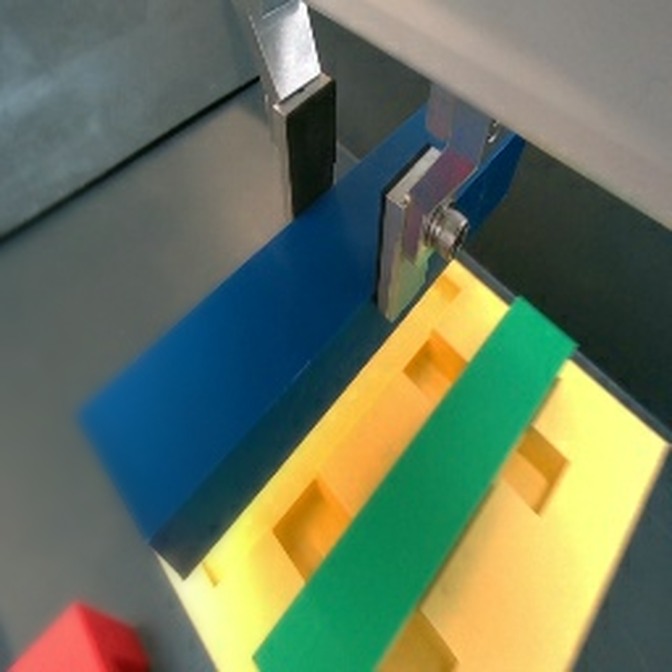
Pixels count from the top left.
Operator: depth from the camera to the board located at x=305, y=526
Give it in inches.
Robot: 9.3 inches
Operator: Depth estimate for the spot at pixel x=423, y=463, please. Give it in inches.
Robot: 7.7 inches
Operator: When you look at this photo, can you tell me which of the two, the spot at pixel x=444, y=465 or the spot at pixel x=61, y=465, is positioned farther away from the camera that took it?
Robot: the spot at pixel x=61, y=465
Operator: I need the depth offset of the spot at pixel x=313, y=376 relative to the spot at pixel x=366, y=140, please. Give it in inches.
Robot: -10.8 inches
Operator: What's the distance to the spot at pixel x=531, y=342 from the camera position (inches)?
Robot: 8.9 inches
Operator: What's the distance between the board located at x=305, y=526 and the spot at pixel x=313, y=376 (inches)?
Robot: 5.1 inches
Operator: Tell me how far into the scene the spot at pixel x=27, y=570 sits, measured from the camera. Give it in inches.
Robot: 9.8 inches
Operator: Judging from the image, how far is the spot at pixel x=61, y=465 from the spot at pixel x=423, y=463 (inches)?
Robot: 9.6 inches
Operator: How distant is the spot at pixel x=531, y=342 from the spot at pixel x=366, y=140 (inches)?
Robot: 9.7 inches
